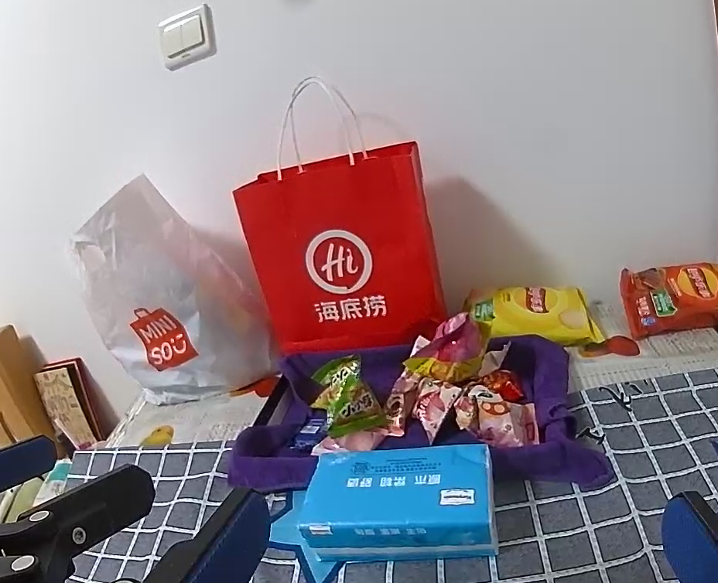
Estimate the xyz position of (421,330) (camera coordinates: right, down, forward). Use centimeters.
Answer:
(7.9, 4.9, 60.1)

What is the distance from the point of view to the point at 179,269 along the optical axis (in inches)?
23.13

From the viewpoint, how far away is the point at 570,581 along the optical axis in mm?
284

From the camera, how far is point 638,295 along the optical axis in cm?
57.2

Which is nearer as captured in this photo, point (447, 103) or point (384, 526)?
point (384, 526)

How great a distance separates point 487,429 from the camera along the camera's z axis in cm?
41.8

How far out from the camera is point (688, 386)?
0.429 meters

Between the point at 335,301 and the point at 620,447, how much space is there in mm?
383

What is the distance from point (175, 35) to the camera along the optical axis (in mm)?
632

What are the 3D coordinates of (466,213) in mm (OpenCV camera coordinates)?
(151, -114, 674)

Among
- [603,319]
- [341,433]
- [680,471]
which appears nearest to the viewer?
[680,471]

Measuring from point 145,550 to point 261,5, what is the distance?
0.704 m

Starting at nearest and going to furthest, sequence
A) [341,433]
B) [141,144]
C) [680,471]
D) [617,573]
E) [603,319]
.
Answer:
[617,573], [680,471], [341,433], [603,319], [141,144]

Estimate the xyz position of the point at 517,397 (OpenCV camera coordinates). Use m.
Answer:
(0.171, 0.115, 0.487)

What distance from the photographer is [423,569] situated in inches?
13.18

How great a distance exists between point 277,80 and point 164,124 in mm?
201

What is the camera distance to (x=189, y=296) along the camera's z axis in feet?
1.961

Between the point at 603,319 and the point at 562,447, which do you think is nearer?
the point at 562,447

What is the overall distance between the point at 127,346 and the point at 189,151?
0.307m

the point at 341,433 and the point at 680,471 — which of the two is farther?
the point at 341,433

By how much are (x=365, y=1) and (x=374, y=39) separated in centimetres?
6.2

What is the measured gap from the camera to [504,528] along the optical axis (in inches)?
13.77

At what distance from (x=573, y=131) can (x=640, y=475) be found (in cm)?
47.1
